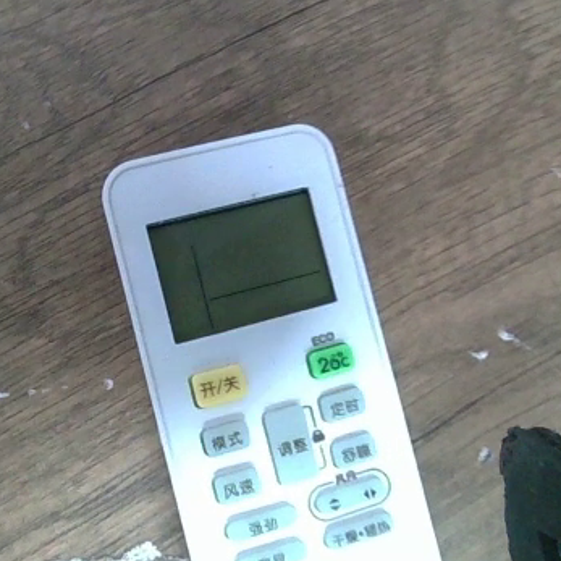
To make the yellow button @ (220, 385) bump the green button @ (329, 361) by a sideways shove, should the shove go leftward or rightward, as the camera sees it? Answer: Rightward
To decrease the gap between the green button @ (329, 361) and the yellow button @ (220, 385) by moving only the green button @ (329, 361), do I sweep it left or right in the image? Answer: Left
